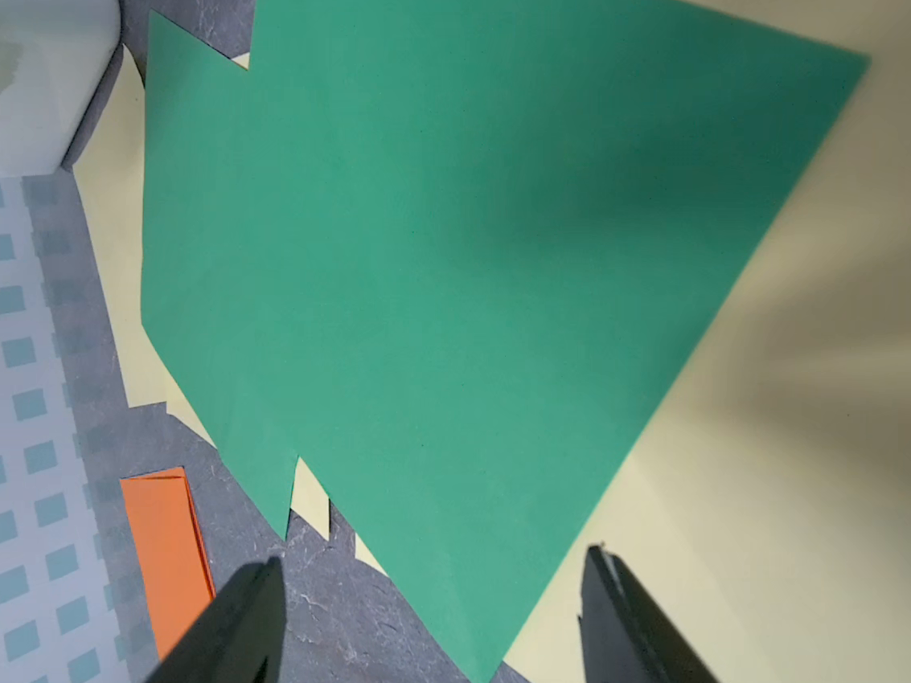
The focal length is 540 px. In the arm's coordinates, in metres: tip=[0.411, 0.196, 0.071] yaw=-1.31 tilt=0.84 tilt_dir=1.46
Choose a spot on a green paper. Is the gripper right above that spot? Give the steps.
Green paper: pixel (464, 208)
Going straight down, the gripper lands at: (596, 484)
Offset right in the image ≈ -0.043 m
Offset up in the image ≈ 0.063 m
Image right, in the arm's axes = (cos(yaw), sin(yaw)) = (cos(-1.31), sin(-1.31)) = (0.258, -0.966)
Image up, in the arm's axes = (-sin(yaw), cos(yaw)) = (0.966, 0.258)
Move = offset right · image right + offset up · image up = -0.043 · (0.258, -0.966) + 0.063 · (0.966, 0.258) = (0.050, 0.058) m
New position = tip + move = (0.411, 0.196) + (0.050, 0.058) = (0.461, 0.254) m
Length of the move = √(0.050² + 0.058²) = 0.077 m
Lined up (within 0.02 m)? 0.077 ≥ 0.02, so no
